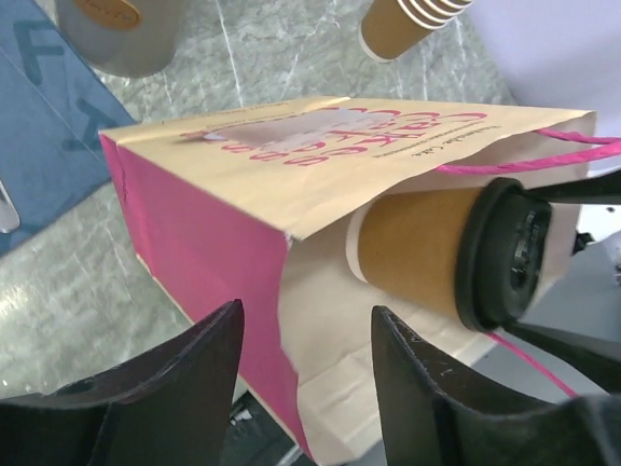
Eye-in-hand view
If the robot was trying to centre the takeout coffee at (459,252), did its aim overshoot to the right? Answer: no
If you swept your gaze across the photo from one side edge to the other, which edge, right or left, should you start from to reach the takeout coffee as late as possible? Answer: left
